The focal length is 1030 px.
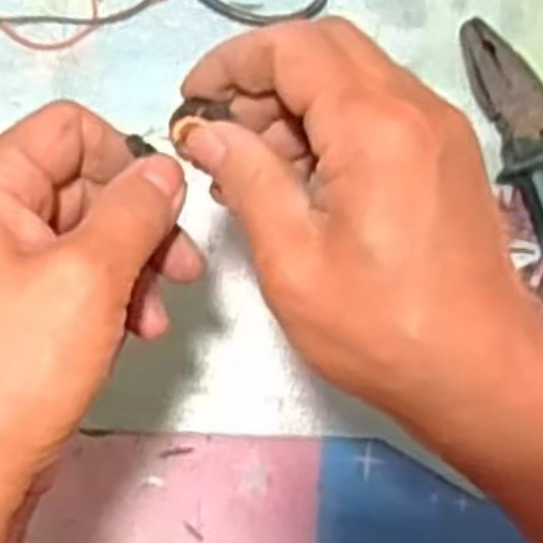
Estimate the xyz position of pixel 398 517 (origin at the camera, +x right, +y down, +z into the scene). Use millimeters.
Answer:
(57, 109, 478)

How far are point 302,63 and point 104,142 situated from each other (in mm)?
65

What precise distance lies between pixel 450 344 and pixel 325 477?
0.731 feet

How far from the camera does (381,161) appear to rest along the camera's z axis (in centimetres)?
26.7

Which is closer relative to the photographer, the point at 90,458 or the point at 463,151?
the point at 463,151

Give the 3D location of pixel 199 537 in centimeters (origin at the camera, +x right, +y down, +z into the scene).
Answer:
(-3.2, 11.8, 47.7)

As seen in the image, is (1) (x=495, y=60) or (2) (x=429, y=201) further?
(1) (x=495, y=60)

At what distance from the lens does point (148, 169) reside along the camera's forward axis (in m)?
0.303

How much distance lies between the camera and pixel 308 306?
0.277m

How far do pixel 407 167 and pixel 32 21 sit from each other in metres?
0.301

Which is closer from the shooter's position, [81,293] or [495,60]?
[81,293]

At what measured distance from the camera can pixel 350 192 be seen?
27.0cm

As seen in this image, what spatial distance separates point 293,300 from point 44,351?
67 millimetres

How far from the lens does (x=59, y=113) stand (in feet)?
0.973

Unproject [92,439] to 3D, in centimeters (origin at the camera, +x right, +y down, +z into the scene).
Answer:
(-8.2, 7.6, 48.1)

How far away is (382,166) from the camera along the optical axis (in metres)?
0.267

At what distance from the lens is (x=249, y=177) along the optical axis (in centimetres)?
29.5

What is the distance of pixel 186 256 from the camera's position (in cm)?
32.0

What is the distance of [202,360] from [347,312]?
0.219 m

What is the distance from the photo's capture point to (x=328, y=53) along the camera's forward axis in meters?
0.280

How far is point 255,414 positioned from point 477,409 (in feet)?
0.732
